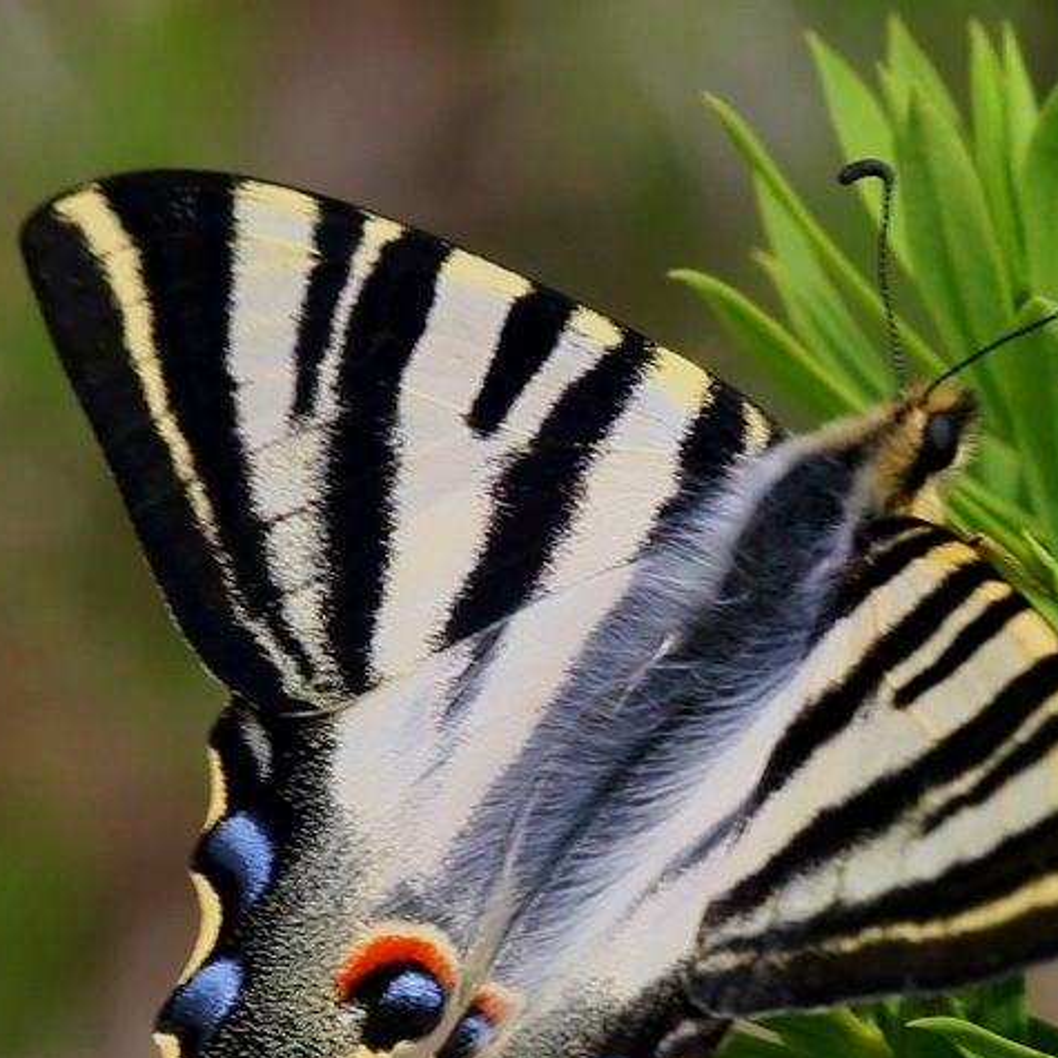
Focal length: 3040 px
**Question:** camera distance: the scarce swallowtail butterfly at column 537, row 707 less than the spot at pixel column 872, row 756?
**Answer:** No.

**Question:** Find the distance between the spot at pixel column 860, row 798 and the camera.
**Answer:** Approx. 4.9 inches.

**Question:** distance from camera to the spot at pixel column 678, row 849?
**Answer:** Approx. 5.3 inches.

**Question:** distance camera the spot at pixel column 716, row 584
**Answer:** Approx. 5.8 inches.

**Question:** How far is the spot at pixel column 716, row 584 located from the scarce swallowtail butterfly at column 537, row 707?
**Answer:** Approx. 0.4 inches.

